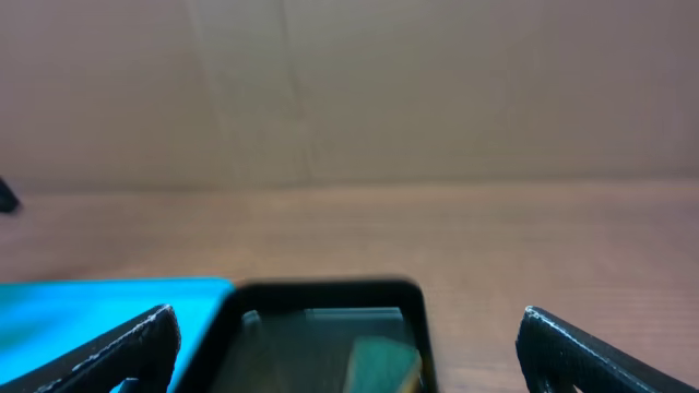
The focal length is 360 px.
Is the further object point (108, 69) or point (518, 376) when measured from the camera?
point (108, 69)

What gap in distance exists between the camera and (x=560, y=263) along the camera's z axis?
1.291ft

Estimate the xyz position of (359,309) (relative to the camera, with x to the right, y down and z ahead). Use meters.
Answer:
(0.013, 0.112, 0.347)

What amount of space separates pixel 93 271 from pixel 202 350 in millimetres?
293

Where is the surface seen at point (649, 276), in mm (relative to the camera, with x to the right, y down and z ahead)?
(311, 84, 360)

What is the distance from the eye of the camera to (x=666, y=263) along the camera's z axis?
37.7 centimetres

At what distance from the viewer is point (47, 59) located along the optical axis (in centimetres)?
62.1

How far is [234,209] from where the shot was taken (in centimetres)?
60.5

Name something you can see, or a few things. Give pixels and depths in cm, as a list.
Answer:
- cardboard wall [350,87]: 57.0 cm

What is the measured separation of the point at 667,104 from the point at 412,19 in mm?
397

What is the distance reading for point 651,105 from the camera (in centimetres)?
52.0

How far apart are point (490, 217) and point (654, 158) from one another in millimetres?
302

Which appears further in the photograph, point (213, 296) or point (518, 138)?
point (518, 138)

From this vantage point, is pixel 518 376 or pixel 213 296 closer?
pixel 518 376

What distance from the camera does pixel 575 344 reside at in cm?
7.1

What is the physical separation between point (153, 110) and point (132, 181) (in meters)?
0.17

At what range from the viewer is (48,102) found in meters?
0.66

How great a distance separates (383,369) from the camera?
0.26 meters
